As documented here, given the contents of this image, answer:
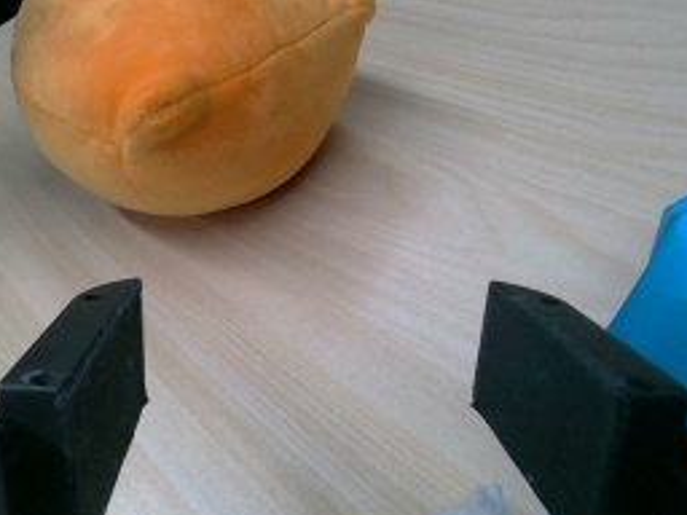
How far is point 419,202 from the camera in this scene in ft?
0.74

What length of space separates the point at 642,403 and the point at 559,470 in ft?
0.05

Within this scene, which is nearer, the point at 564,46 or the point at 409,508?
the point at 409,508

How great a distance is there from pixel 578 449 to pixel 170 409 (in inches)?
5.67

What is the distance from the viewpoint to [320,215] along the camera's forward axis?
0.771 feet

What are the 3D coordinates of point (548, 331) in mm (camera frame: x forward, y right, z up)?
(82, 27, -10)

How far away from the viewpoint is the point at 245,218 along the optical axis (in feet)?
0.80

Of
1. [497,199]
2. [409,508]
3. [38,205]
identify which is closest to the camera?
[409,508]

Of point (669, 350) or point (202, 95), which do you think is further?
point (202, 95)

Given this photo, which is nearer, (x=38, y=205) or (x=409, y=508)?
(x=409, y=508)

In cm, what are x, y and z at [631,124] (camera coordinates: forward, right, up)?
(23.0, 10.3, 4.8)

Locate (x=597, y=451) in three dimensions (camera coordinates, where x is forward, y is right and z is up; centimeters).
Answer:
(7.1, 2.8, -2.2)

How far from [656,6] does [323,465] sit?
245 millimetres

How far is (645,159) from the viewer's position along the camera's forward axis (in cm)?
21.7

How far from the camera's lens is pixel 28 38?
0.649ft

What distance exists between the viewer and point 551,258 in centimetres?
19.7

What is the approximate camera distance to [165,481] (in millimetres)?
170

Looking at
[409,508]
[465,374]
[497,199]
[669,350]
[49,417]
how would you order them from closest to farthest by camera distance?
[49,417] → [669,350] → [409,508] → [465,374] → [497,199]

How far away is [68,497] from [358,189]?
0.616 ft

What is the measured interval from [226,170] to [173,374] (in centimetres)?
7.4

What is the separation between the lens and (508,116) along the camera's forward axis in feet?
0.82

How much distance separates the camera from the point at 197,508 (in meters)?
0.16

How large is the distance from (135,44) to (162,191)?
0.05 metres
